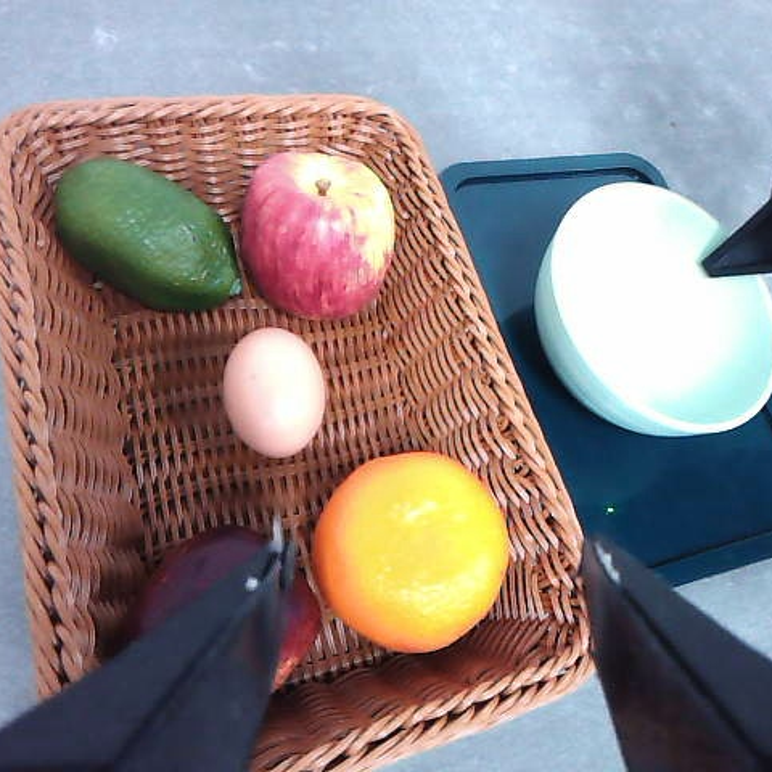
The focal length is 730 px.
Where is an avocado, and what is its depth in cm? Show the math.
Position in the image: (145, 235)
Edges: (117, 289), (179, 184)
Size in pixels = sqrt((179 - 117)^2 + (289 - 184)^2) = 122 px
Actual size: about 5.5 cm
Distance = focal length * actual size / size in pixels = 730 * 5.5 / 122 = 32.9 cm
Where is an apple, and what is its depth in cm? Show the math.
Position in the image: (316, 235)
Edges: (313, 317), (322, 154)
Size in pixels = sqrt((322 - 313)^2 + (317 - 154)^2) = 163 px
Actual size: about 7.6 cm
Distance = focal length * actual size / size in pixels = 730 * 7.6 / 163 = 34.0 cm
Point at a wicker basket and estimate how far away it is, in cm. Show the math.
Position in the image: (21, 402)
Edges: (13, 458), (528, 401)
Size in pixels = sqrt((528 - 13)^2 + (458 - 401)^2) = 518 px
Actual size: about 19.8 cm
Distance = focal length * actual size / size in pixels = 730 * 19.8 / 518 = 27.9 cm
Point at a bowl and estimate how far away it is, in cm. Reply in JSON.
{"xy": [657, 306], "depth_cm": 43.1}
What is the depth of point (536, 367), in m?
0.41
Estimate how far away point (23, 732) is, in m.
0.07
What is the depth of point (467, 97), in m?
0.49
